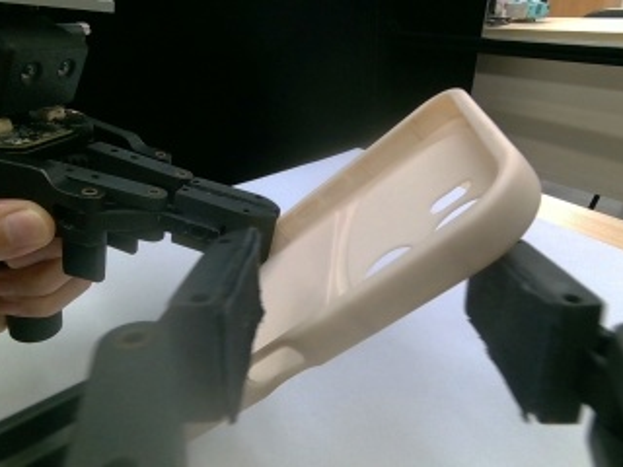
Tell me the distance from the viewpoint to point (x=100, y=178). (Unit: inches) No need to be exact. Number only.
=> 6
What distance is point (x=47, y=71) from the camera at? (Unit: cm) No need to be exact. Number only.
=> 16
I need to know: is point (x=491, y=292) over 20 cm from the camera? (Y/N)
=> N
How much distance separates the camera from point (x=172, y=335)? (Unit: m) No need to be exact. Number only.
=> 0.07
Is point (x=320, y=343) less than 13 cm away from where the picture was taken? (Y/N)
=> Y
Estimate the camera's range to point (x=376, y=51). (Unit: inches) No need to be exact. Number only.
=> 60
